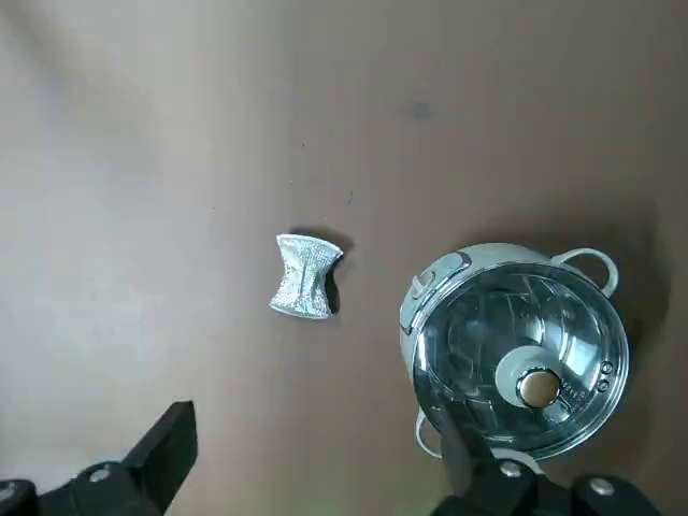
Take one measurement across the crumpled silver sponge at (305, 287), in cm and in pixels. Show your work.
True span ~ 11.8 cm
Opposite edges: (302, 317), (311, 236)
Apparent span = sqrt((311 - 302)**2 + (317 - 236)**2) = 81 px
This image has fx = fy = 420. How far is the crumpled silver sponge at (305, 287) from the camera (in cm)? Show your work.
Distance = focal length * true span / apparent span = 420 * 11.8 / 81 = 61.2 cm
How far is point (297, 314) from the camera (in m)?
0.60
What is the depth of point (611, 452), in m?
0.62
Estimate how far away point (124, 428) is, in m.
0.66
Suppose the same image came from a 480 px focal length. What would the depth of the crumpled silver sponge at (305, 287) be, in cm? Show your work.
Distance = focal length * true span / apparent span = 480 * 11.8 / 81 = 69.9 cm
